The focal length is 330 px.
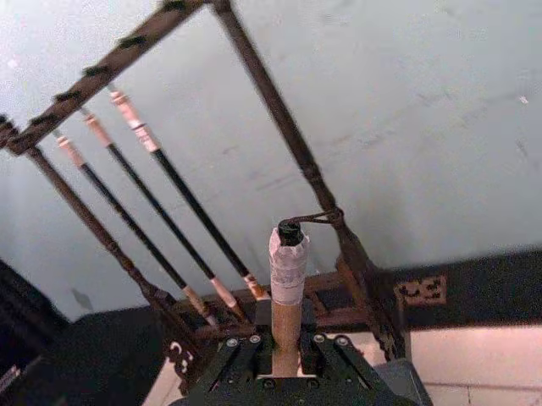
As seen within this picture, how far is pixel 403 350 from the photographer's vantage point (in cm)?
29.3

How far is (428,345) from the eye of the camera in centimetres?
30.3

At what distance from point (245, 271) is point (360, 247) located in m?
0.10

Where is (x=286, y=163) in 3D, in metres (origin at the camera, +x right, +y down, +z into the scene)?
(0.020, -0.045, 0.379)

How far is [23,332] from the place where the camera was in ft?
2.69

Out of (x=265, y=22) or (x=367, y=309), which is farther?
(x=265, y=22)

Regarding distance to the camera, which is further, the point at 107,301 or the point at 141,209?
the point at 107,301

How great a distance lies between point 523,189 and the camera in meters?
0.31

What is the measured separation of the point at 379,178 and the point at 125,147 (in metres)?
0.33

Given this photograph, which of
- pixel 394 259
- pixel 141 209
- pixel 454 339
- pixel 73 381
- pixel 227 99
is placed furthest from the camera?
pixel 73 381

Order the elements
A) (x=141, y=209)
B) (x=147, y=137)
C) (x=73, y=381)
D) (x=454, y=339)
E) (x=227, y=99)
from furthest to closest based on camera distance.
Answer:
1. (x=73, y=381)
2. (x=141, y=209)
3. (x=227, y=99)
4. (x=454, y=339)
5. (x=147, y=137)

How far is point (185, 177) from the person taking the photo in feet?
1.46

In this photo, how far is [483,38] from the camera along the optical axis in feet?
0.83

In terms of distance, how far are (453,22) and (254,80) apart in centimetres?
16.7

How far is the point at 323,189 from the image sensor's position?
24.4 centimetres

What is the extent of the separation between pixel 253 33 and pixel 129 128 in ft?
0.71

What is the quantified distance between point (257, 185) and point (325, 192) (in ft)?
0.58

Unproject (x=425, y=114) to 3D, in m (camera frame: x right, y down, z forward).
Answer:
(0.141, -0.080, 0.298)

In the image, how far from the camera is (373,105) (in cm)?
30.9

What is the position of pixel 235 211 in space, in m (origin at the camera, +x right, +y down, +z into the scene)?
(-0.044, 0.010, 0.449)

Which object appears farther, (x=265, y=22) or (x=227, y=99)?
(x=227, y=99)

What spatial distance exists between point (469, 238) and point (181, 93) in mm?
352

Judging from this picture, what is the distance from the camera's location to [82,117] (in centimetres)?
44.8
